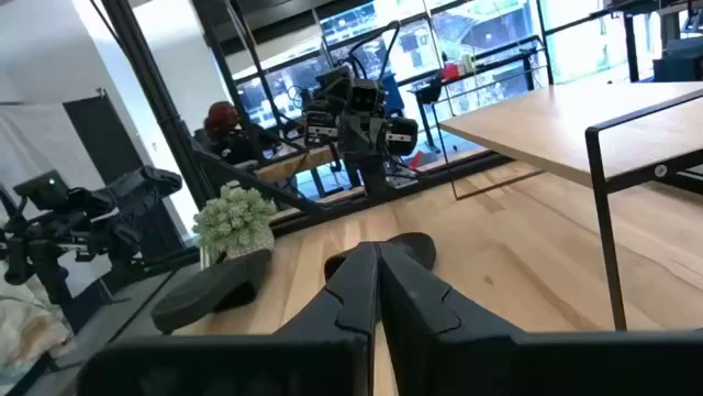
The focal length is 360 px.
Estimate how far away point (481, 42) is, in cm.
391.7
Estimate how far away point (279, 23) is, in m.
4.08
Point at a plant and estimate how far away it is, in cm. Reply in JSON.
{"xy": [235, 215], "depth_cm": 63.6}
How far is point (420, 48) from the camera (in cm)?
398.4
